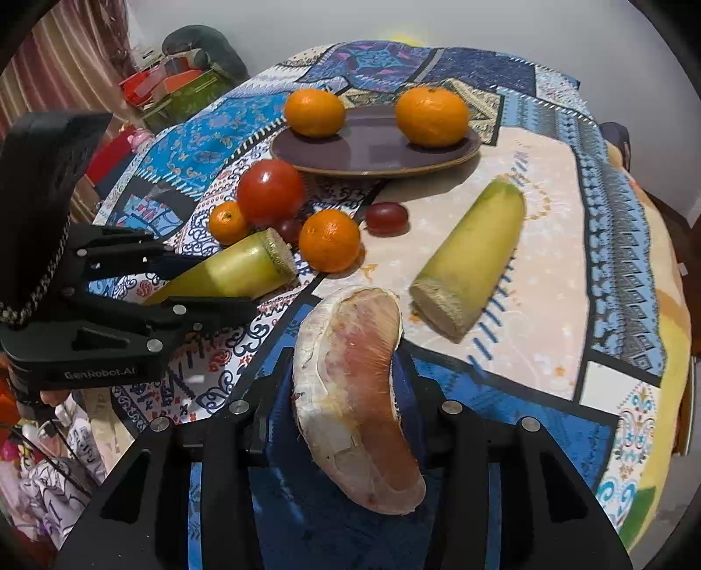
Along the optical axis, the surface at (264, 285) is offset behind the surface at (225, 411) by 7.8 centimeters.
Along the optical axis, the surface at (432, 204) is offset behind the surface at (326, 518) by 8.6 centimeters.
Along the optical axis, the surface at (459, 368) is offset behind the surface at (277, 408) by 4.5 centimeters.
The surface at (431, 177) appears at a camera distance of 18.8 centimeters.
